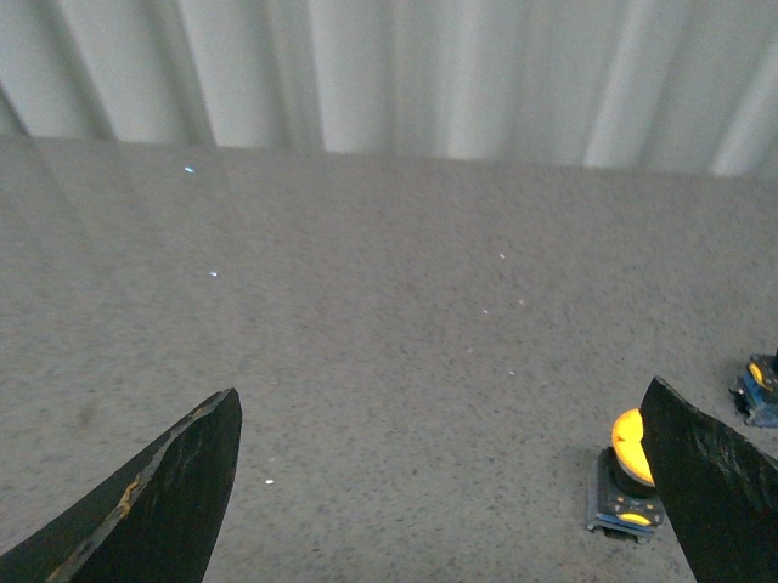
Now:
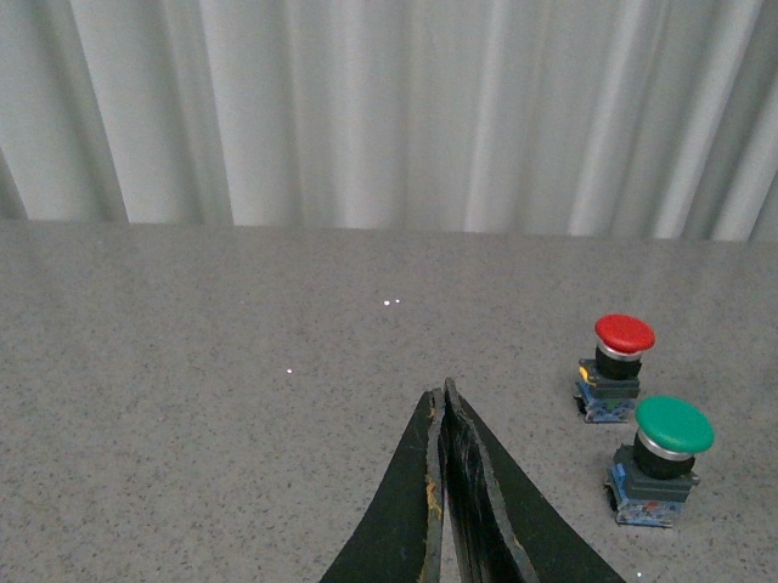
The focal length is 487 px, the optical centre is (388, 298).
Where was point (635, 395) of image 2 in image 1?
out of view
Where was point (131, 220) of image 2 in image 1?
[219, 143]
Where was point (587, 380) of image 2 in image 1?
[761, 382]
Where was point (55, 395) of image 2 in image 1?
[167, 347]
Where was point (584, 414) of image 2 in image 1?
[744, 415]
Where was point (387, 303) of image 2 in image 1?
[502, 255]
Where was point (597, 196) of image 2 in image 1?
[759, 128]
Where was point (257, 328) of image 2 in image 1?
[362, 280]
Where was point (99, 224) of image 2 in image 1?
[186, 146]
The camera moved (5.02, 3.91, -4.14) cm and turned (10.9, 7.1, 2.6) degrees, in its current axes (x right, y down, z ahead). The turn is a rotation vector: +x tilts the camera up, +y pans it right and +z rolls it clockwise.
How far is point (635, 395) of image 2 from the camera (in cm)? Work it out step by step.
Match in image 1: out of view, so can't triangulate
Depth ≈ 34.1 cm
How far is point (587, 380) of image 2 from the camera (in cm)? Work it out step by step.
Match in image 1: (761, 382)
Lens distortion: small
Corrected for the turn = (761, 382) rotated by (-10.9, -7.1, -2.6) degrees = (693, 455)
Disparity in x = 693 - 587 = 106 px
Pixels from centre = 693 - 388 = 305 px
Depth = (focal length · move right - pixels from centre · move ahead) / disparity = (487 · 5.02 - 305 · (-4.14)) / 106 = (2444.74 - (-1262.7)) / 106 = 3707.44 / 106 = 35.0 cm
